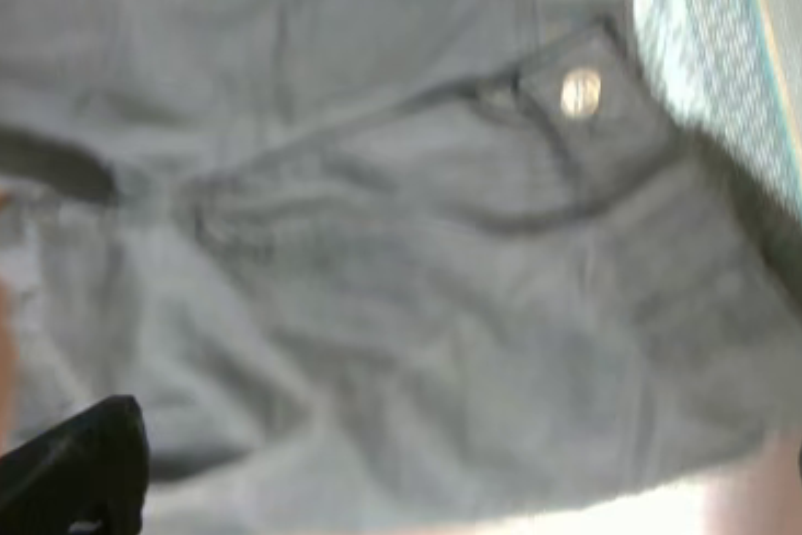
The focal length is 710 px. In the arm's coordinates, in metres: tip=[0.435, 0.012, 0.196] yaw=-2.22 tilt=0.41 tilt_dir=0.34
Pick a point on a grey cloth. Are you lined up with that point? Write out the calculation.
Grey cloth: pixel (228, 16)
Spot straight below the gripper: (648, 178)
Gap right in the picture ≈ -0.200 m
Gap up in the picture ≈ 0.064 m
Picture right, in the arm's axes = (cos(yaw), sin(yaw)) = (cos(-2.22), sin(-2.22)) = (-0.605, -0.797)
Picture up, in the arm's axes = (-sin(yaw), cos(yaw)) = (0.797, -0.605)
Move = gap right · picture right + gap up · picture up = -0.200 · (-0.605, -0.797) + 0.064 · (0.797, -0.605) = (0.172, 0.121) m
Goal = tip + move = (0.435, 0.012) + (0.172, 0.121) = (0.607, 0.133) m
Distance to move = √(0.172² + 0.121²) = 0.210 m
Lined up (within 0.02 m)? 0.210 ≥ 0.02, so no
